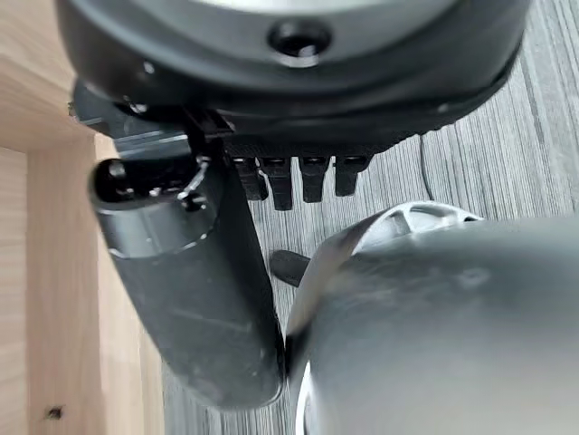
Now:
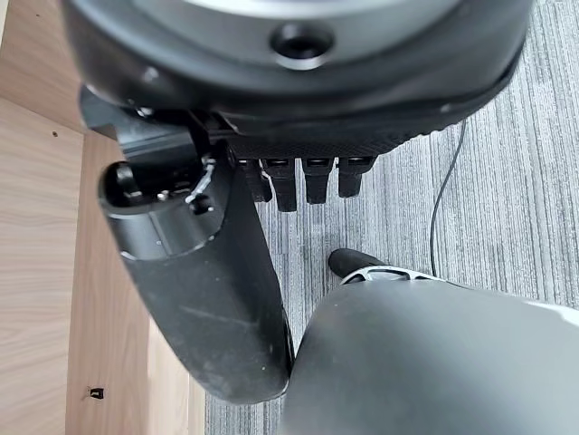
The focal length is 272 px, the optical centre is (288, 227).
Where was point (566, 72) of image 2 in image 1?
hidden
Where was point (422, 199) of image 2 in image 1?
hidden
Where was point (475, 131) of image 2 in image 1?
hidden
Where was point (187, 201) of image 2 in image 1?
moved
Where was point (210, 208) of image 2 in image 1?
moved
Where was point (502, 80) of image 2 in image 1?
on the gripper
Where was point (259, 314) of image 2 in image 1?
on the gripper
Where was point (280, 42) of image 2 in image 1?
on the gripper
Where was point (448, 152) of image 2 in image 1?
hidden
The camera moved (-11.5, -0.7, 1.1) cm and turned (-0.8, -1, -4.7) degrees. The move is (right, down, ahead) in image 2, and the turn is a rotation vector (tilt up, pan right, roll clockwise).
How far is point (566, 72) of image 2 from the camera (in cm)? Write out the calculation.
Same point in image 1: hidden, so can't triangulate
Estimated depth ≈ 51.4 cm
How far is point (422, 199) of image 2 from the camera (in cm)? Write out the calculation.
Same point in image 1: hidden, so can't triangulate
Estimated depth ≈ 56.0 cm
